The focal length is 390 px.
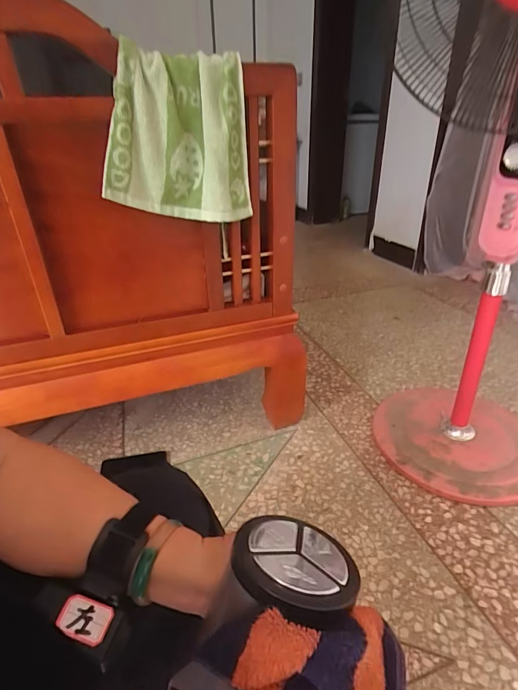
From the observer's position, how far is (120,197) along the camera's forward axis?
67.5cm

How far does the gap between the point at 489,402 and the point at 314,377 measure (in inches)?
20.64

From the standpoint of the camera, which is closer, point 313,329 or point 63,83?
point 63,83

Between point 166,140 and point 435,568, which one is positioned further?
point 435,568

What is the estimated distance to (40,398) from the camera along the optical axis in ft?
2.66

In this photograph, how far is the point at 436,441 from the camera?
98.2 centimetres

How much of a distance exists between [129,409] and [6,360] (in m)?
0.45

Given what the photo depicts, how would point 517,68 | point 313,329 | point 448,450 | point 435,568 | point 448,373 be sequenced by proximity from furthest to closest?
point 313,329 > point 448,373 > point 448,450 > point 435,568 > point 517,68

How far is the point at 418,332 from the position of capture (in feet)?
5.12

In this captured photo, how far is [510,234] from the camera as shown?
744mm

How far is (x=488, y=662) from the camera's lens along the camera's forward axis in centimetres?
61.0

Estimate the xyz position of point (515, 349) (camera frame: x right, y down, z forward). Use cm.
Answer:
(93.4, 1.7, 141.7)

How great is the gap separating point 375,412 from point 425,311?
792 mm

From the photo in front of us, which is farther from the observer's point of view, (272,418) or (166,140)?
(272,418)

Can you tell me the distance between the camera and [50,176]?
2.214 ft

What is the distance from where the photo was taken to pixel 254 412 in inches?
45.79

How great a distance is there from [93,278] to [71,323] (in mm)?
107

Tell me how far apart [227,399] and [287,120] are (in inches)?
30.77

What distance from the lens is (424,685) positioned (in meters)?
0.59

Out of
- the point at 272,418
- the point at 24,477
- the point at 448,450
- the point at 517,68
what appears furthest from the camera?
the point at 272,418

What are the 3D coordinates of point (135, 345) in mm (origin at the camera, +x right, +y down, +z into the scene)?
(-266, 2, 839)

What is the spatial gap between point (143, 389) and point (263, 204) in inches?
19.07

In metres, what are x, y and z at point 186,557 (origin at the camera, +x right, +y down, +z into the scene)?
(-0.056, 0.163, 0.298)
